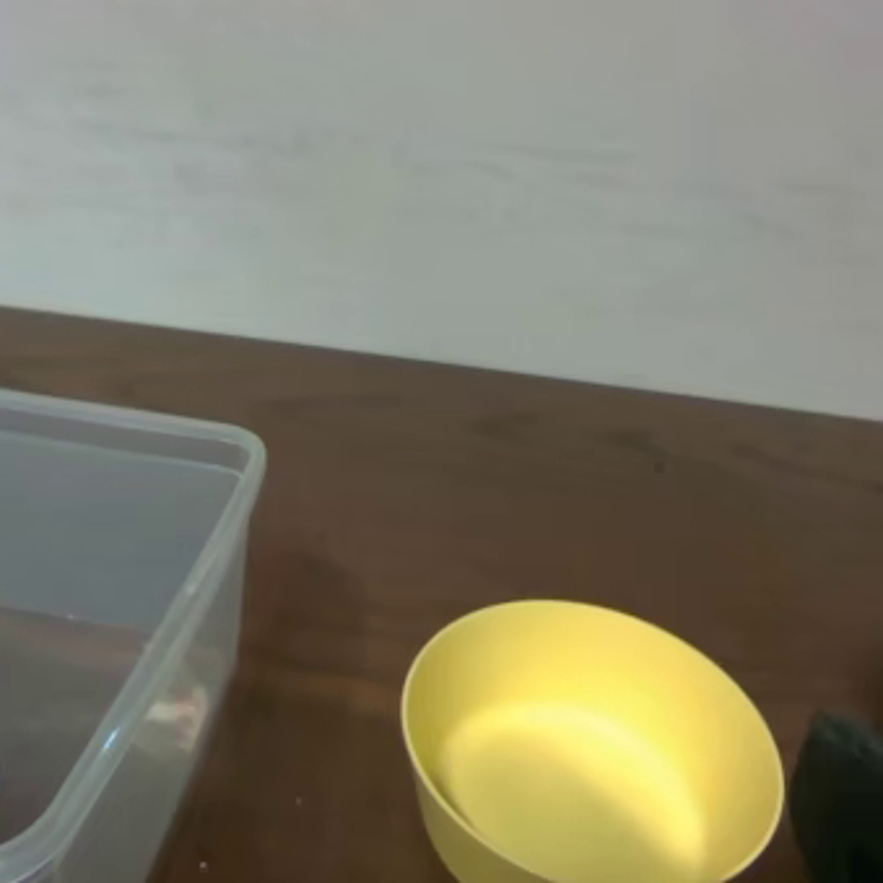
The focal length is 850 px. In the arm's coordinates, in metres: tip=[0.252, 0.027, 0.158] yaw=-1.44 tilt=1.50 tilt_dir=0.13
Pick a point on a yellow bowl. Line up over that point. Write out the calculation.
Yellow bowl: at (596, 764)
Where the gripper would land: below the picture
Error right in the picture ≈ 0.083 m
Error up in the picture ≈ 0.148 m
Picture right, in the arm's axes = (cos(yaw), sin(yaw)) = (cos(-1.44), sin(-1.44)) = (0.130, -0.991)
Picture up, in the arm's axes = (-sin(yaw), cos(yaw)) = (0.991, 0.130)
Move = error right × picture right + error up × picture up = 0.083 × (0.130, -0.991) + 0.148 × (0.991, 0.130) = (0.157, -0.063) m
Goal = tip + move = (0.252, 0.027) + (0.157, -0.063) = (0.409, -0.036) m
Length of the move = √(0.157² + (-0.063)²) = 0.169 m
Lined up before the move (within 0.02 m)? 0.169 ≥ 0.02, so no
